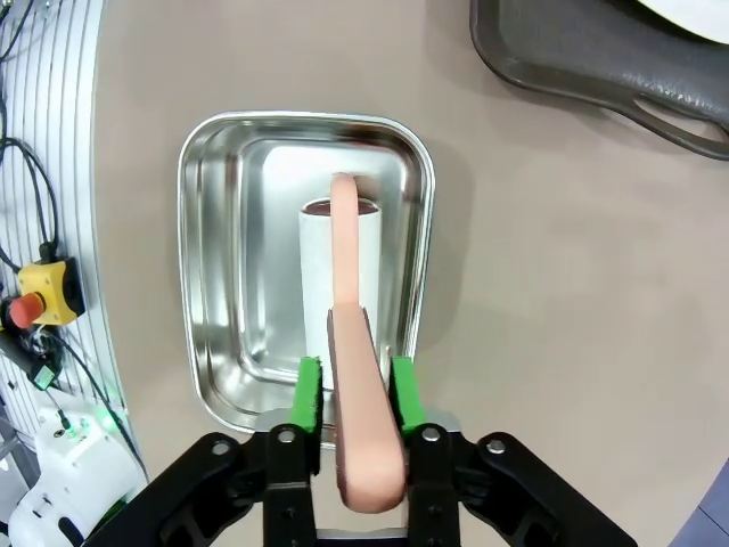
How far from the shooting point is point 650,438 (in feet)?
0.891

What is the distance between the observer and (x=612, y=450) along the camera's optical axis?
0.279 meters

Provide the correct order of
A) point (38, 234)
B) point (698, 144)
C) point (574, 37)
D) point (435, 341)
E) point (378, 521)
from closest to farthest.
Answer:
point (698, 144) < point (574, 37) < point (435, 341) < point (378, 521) < point (38, 234)

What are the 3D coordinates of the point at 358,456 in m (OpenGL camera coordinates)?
(-0.002, -0.044, -0.098)

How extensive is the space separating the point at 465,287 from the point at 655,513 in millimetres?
333

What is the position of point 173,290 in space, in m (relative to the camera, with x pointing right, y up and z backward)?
(-0.140, -0.007, -0.278)

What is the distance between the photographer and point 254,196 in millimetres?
247

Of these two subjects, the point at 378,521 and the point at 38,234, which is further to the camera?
the point at 38,234

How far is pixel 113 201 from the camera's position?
26.2cm

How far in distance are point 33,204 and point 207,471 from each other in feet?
1.854

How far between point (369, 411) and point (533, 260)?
0.171m

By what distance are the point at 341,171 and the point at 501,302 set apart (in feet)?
0.420

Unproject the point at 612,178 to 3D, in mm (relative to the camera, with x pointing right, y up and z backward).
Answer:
(151, 63, -219)

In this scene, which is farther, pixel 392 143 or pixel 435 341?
pixel 435 341

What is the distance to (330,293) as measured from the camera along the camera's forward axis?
0.211m

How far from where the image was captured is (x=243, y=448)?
0.327ft

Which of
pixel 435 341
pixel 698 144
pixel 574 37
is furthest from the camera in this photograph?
pixel 435 341

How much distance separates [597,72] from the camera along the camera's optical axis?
19.6 cm

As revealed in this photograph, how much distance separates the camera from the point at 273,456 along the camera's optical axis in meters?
0.094

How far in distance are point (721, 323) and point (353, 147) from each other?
303 millimetres

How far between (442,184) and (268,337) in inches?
6.04

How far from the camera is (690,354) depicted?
0.806 ft

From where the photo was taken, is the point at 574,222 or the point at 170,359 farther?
the point at 170,359
